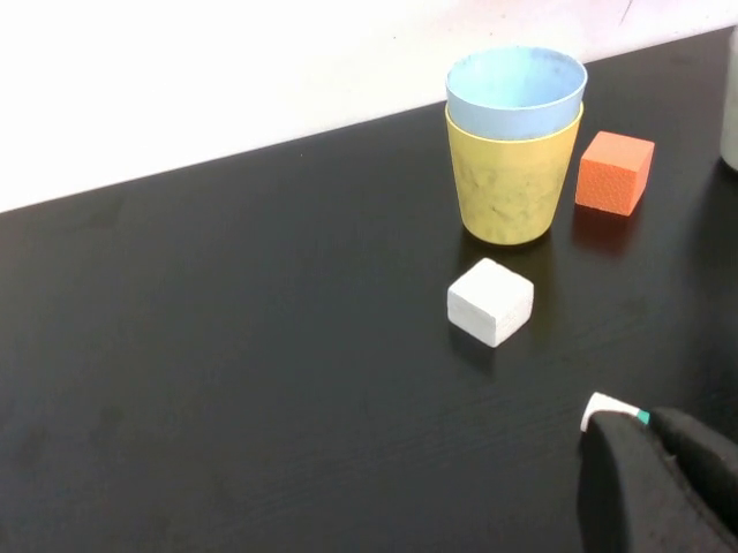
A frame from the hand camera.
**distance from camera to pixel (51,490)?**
0.359 m or so.

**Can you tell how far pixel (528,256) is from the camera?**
About 0.473 m from the camera.

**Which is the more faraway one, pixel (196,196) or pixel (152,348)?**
Pixel (196,196) is deeper.

